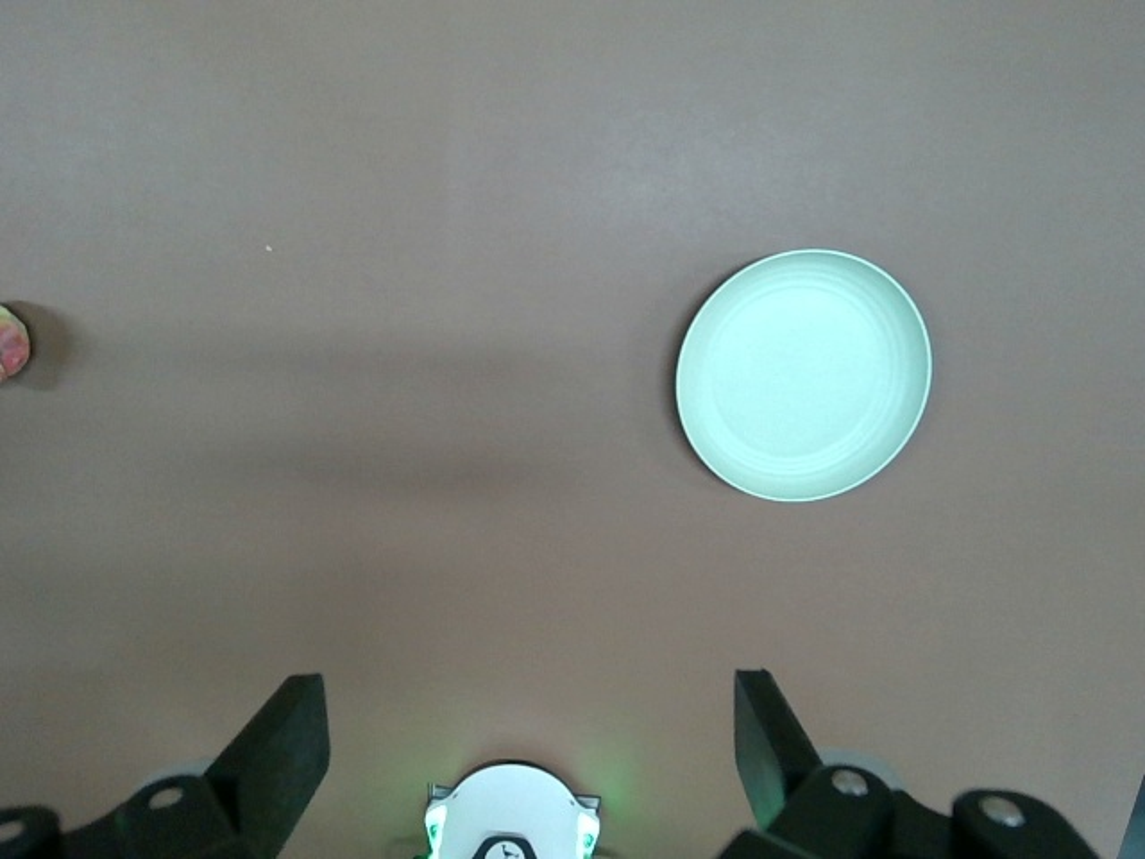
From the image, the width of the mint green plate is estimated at 8.8 in.
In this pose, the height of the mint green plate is 0.8 in.
